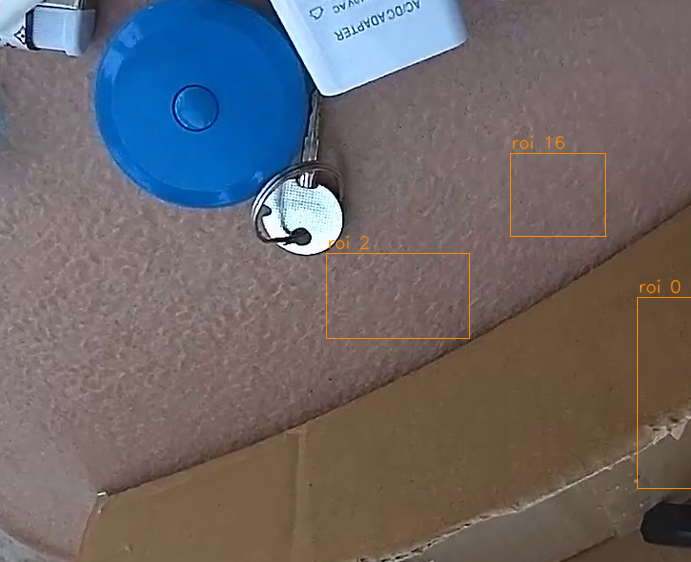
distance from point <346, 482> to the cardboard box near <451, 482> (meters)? 0.031 m
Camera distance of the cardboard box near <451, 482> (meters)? 0.129 m
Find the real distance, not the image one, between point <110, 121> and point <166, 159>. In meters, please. 0.016 m
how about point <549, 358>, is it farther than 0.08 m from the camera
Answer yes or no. yes
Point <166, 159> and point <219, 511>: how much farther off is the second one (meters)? 0.037 m
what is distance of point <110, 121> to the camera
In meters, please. 0.123 m
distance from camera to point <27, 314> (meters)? 0.167 m
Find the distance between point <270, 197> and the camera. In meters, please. 0.147 m
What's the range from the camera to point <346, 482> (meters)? 0.149 m
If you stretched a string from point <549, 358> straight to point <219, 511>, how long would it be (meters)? 0.103 m
